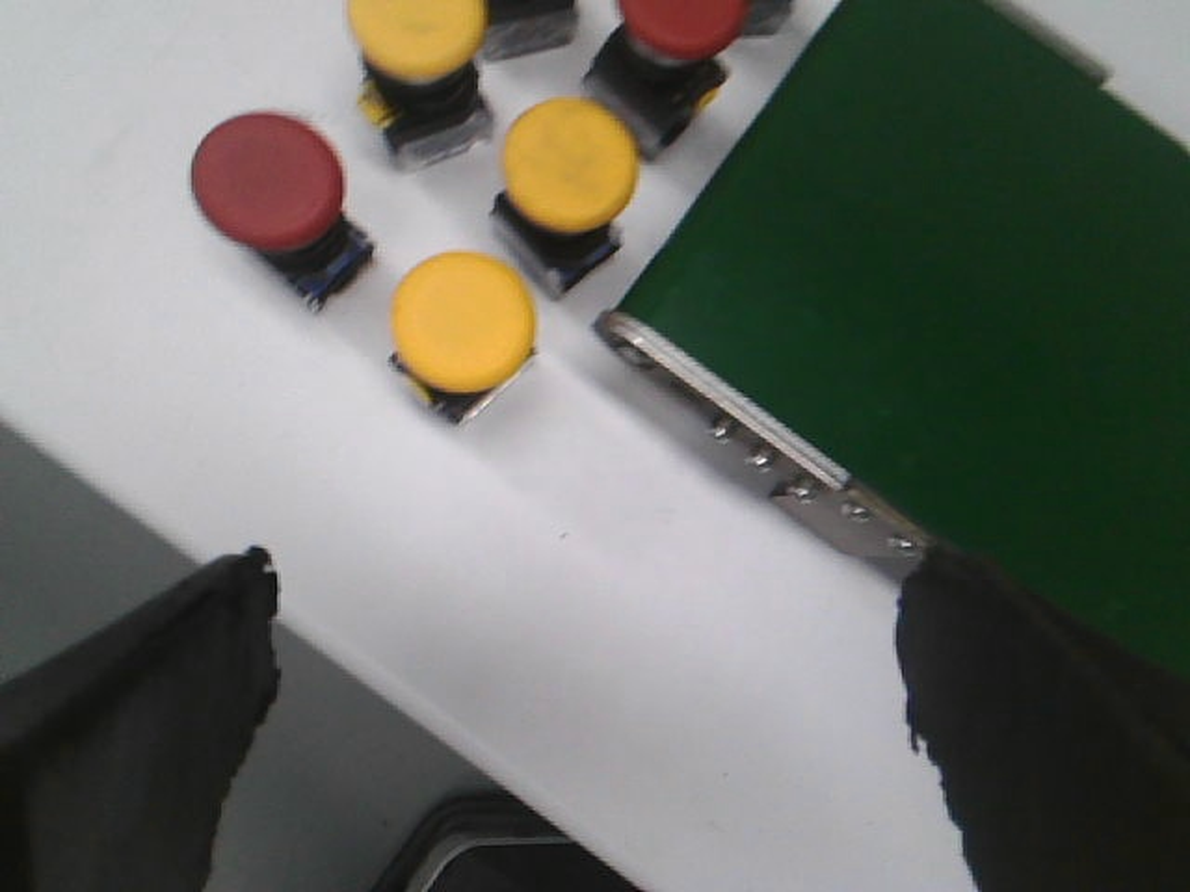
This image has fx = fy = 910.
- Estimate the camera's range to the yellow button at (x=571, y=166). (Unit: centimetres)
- Roughly 24.9 cm from the viewpoint.
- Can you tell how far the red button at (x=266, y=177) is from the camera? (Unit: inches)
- Looks like 9.4 in.
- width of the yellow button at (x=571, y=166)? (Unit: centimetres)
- Approximately 3.7 cm.
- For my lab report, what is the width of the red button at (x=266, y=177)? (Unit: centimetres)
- Maybe 3.8 cm.
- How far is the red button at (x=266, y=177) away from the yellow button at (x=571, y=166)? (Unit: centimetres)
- Approximately 8.0 cm.
